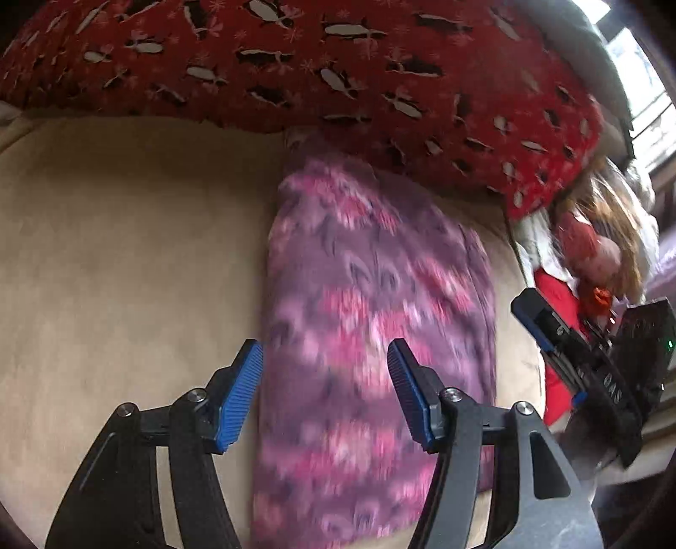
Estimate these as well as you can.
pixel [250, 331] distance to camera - 15.7 cm
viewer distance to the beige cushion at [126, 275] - 13.1 cm
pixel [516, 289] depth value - 31.4 cm
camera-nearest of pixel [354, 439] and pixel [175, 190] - Pixel [354, 439]
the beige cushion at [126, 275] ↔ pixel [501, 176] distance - 43.9 cm
